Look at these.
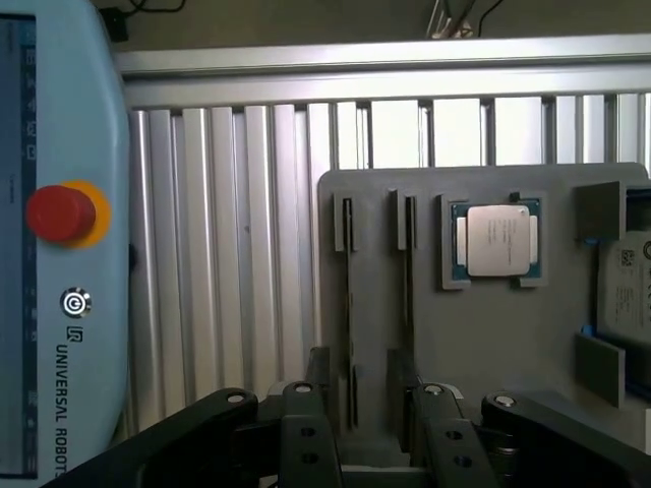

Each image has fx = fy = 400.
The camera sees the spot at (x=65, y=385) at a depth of 225 millimetres.
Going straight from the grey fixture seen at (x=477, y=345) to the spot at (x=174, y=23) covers 1207 millimetres.
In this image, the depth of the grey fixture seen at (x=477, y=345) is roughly 257 millimetres.
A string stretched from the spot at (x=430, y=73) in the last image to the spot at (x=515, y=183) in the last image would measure 89 millimetres.
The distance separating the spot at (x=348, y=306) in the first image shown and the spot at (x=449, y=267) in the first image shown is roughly 67 millimetres.
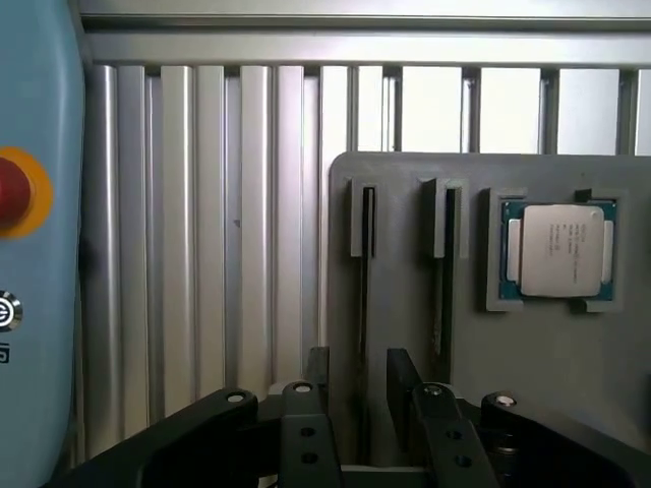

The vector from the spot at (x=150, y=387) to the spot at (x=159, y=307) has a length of 43 millimetres.
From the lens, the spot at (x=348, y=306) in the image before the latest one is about 255 millimetres away.
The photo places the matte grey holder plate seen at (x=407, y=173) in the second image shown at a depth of 199 millimetres.
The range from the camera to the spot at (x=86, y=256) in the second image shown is 206 millimetres.
